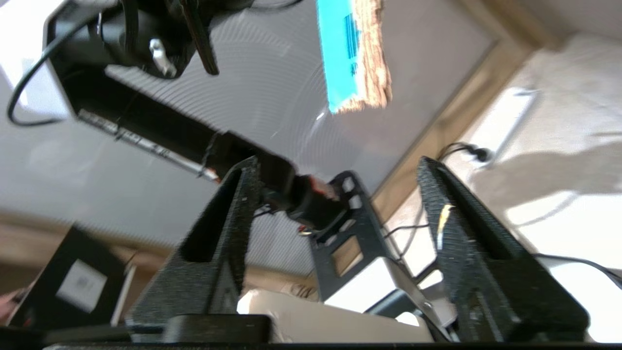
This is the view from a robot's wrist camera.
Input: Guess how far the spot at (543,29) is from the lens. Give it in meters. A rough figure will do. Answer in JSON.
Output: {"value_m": 0.78}
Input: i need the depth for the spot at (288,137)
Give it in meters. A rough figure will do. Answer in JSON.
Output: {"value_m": 0.95}
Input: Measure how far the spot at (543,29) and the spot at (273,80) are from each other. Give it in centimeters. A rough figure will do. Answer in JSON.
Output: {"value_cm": 69}
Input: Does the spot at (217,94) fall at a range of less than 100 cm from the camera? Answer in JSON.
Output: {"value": true}
